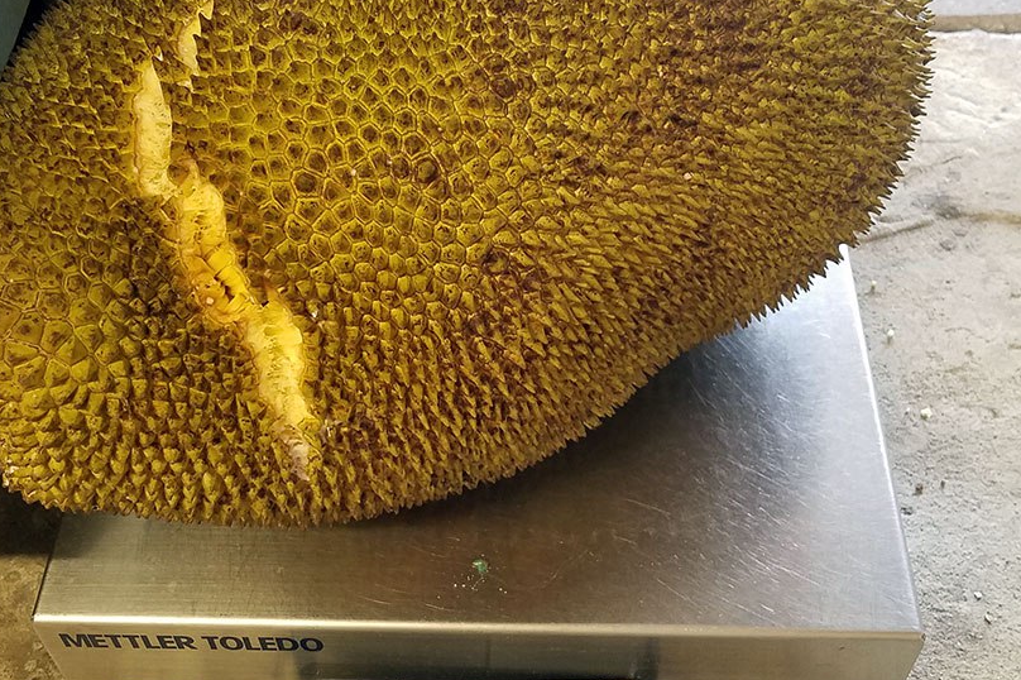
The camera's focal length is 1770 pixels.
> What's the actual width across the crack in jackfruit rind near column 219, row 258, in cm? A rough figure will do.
Close to 2 cm.
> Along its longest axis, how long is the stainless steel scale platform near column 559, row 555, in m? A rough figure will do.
Maybe 0.34 m.
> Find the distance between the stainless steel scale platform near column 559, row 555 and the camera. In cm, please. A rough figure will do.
70 cm from the camera.
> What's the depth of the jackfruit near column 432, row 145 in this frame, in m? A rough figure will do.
That's 0.62 m.
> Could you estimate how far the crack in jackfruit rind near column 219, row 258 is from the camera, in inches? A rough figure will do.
Close to 25 in.
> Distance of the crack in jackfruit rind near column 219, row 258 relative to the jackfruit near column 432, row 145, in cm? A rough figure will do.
Around 9 cm.
